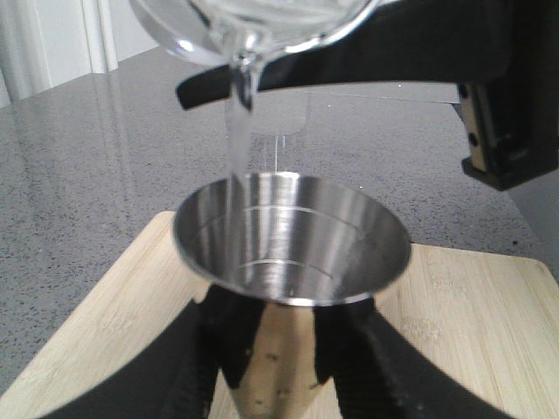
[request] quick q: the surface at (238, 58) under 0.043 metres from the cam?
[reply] no
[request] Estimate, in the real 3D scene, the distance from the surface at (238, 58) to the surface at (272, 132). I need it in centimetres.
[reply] 46.7 centimetres
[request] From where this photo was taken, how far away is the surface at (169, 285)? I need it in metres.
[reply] 0.252 metres
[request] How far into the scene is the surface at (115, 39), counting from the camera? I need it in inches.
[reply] 32.9 inches
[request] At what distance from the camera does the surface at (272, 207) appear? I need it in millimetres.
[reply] 104 millimetres
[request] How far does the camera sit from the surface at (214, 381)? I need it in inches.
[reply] 4.5 inches
